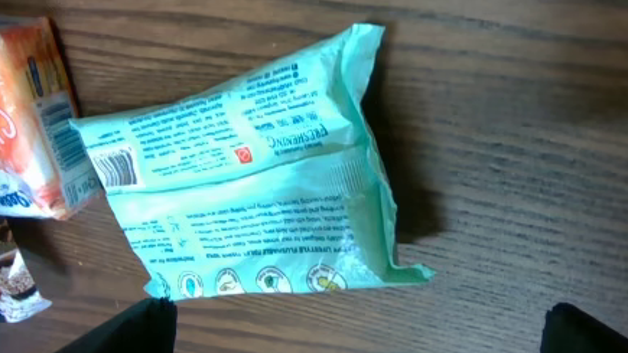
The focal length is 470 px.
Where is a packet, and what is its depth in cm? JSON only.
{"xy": [241, 170], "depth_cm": 14.3}
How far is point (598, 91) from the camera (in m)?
0.119
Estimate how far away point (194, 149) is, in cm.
14.5
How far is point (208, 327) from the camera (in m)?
0.216
